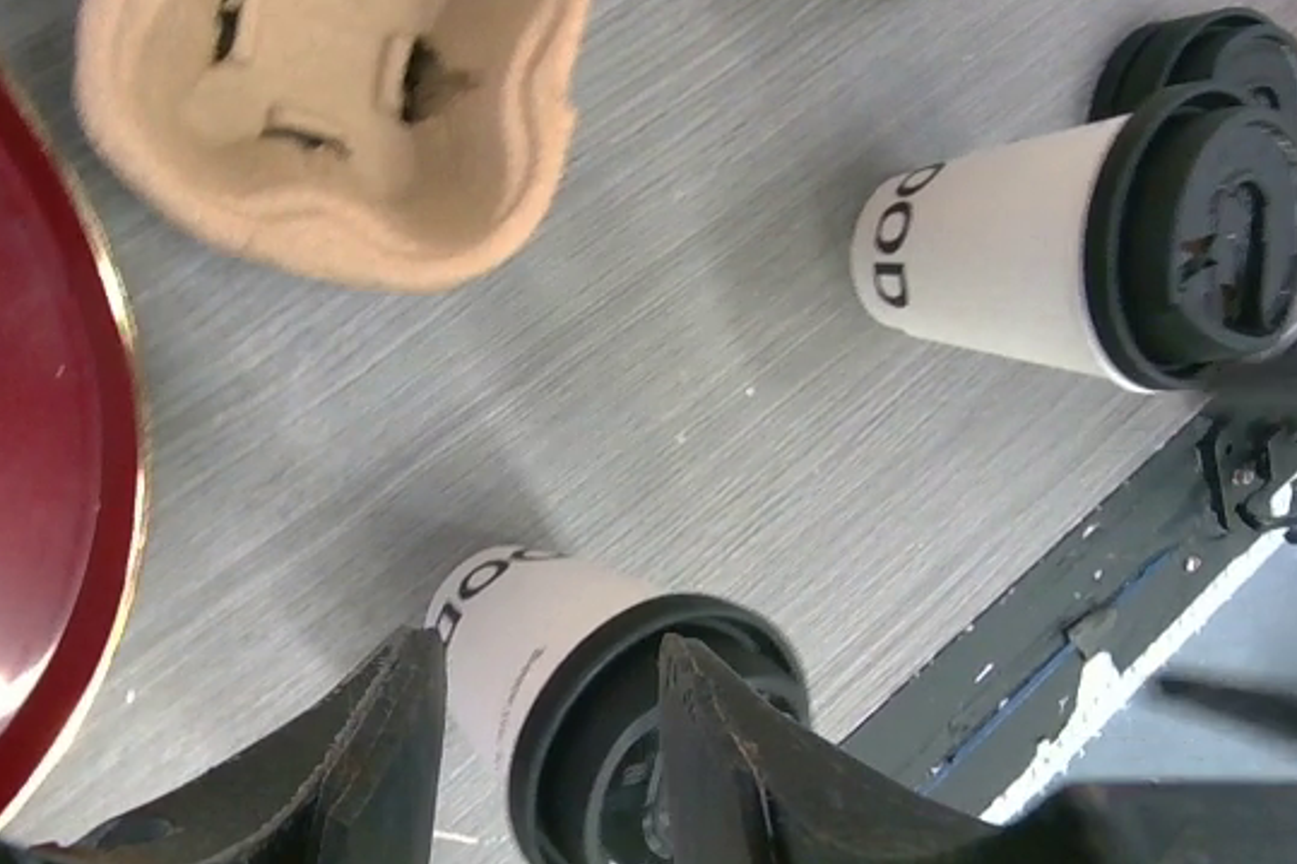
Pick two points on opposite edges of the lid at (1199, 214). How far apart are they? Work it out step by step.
Actual size ≈ 8.2 cm
Endpoints: (1199, 85), (1199, 371)
Size in the image = 371 - 85 = 286 px
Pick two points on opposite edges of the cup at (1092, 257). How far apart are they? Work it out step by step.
Actual size ≈ 8.3 cm
Endpoints: (1053, 136), (1135, 390)
Size in the image = sqrt((1135 - 1053)^2 + (390 - 136)^2) = 267 px
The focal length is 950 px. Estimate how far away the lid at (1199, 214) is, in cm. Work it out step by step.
Distance from the camera = focal length * actual size / size in the image = 950 * 8.2 / 286 = 27.2 cm
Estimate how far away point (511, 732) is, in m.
0.230
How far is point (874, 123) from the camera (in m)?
0.359
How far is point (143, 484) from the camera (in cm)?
24.6
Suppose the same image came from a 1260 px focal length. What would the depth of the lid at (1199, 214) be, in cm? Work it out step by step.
Distance from the camera = focal length * actual size / size in the image = 1260 * 8.2 / 286 = 36.1 cm
